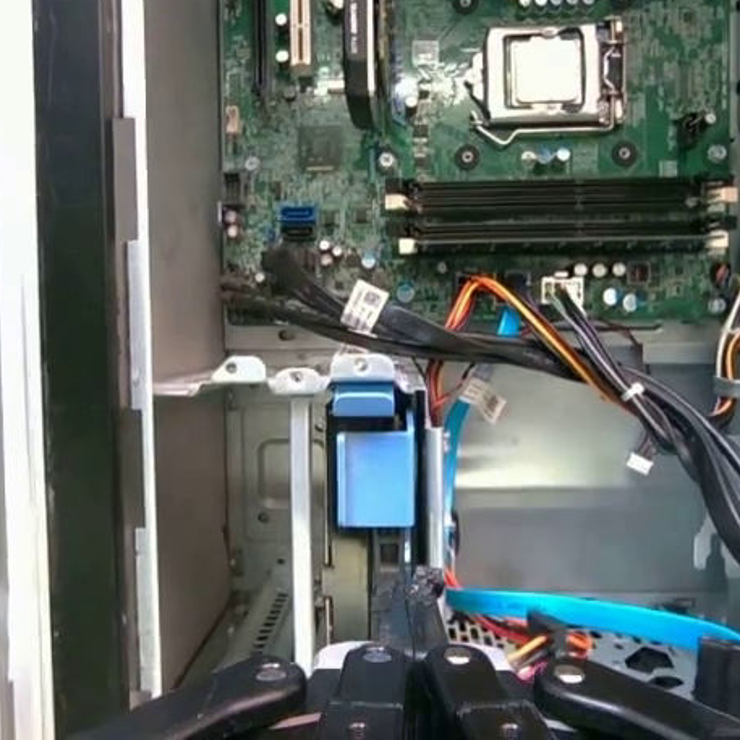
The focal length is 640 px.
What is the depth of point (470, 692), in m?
0.10
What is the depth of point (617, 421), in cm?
32.7
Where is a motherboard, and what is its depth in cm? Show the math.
Location: (439, 123)
Edges: (224, 142), (729, 142)
Apparent size = 729 - 224 = 505 px
Physical size ≈ 24.2 cm
Distance from the camera = focal length * physical size / apparent size = 640 * 24.2 / 505 = 30.7 cm
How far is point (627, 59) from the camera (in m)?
0.30
